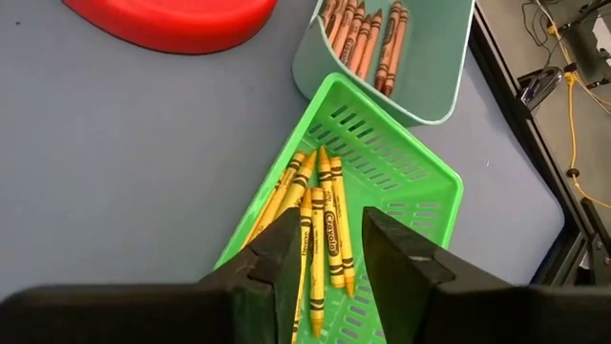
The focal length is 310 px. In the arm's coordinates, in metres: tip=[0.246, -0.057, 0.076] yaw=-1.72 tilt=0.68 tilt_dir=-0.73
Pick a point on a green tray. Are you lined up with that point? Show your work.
Green tray: pixel (402, 182)
Where the gripper would land if it went straight down: (263, 229)
Error right in the image ~ 0.091 m
Error up in the image ~ 0.032 m
Image right, in the arm's axes = (cos(yaw), sin(yaw)) = (cos(-1.72), sin(-1.72)) = (-0.149, -0.989)
Image up, in the arm's axes = (-sin(yaw), cos(yaw)) = (0.989, -0.149)
Move = error right * image right + error up * image up = 0.091 * (-0.149, -0.989) + 0.032 * (0.989, -0.149) = (0.018, -0.095) m
New position = tip + move = (0.246, -0.057) + (0.018, -0.095) = (0.264, -0.152) m
Length of the move = sqrt(0.018**2 + (-0.095)**2) = 0.097 m
Lined up (within 0.02 m)? 0.097 >= 0.02, so no
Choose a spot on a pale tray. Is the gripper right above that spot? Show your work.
Pale tray: pixel (434, 67)
Where the gripper would land if it went straight down: (263, 229)
Error right in the image ~ 0.117 m
Error up in the image ~ 0.118 m
Image right, in the arm's axes = (cos(yaw), sin(yaw)) = (cos(-1.72), sin(-1.72)) = (-0.149, -0.989)
Image up, in the arm's axes = (-sin(yaw), cos(yaw)) = (0.989, -0.149)
Move = error right * image right + error up * image up = 0.117 * (-0.149, -0.989) + 0.118 * (0.989, -0.149) = (0.099, -0.133) m
New position = tip + move = (0.246, -0.057) + (0.099, -0.133) = (0.345, -0.190) m
Length of the move = sqrt(0.099**2 + (-0.133)**2) = 0.166 m
Lined up (within 0.02 m)? 0.166 >= 0.02, so no
